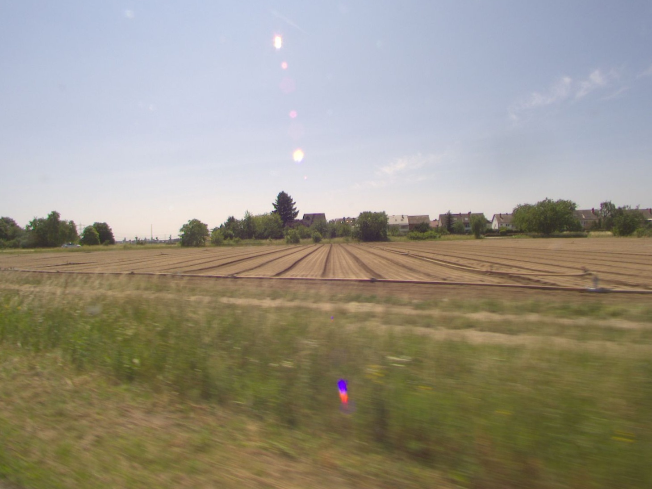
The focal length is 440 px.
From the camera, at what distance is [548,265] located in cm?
2217

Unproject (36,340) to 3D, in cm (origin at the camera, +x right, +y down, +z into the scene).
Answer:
(-435, 139, 647)

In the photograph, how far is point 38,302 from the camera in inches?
300

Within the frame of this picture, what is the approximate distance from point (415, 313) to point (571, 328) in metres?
2.51

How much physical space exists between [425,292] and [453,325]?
13.4 feet

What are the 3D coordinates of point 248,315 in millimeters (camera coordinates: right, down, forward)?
(-1021, 893, 5710)

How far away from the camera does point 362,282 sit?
14.3m

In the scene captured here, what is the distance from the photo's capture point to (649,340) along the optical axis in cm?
597

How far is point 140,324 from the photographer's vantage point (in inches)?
249

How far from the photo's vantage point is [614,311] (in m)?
7.75

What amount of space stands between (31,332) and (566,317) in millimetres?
9050

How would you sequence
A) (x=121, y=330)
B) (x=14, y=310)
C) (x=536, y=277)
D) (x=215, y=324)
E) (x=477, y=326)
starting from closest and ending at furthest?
1. (x=121, y=330)
2. (x=215, y=324)
3. (x=477, y=326)
4. (x=14, y=310)
5. (x=536, y=277)

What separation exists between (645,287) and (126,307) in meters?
13.8

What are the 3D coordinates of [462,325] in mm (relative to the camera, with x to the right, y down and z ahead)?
(2155, 1232, 6980)

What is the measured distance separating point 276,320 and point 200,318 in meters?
1.10

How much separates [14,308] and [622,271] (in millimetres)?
20496

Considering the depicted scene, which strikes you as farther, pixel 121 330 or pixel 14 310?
pixel 14 310

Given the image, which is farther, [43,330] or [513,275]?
[513,275]

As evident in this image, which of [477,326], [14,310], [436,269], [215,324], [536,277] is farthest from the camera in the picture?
[436,269]

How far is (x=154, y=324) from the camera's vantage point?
18.8ft

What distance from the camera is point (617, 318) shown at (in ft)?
25.1

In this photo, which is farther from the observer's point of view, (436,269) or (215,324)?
(436,269)

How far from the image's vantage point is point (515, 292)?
1143 cm
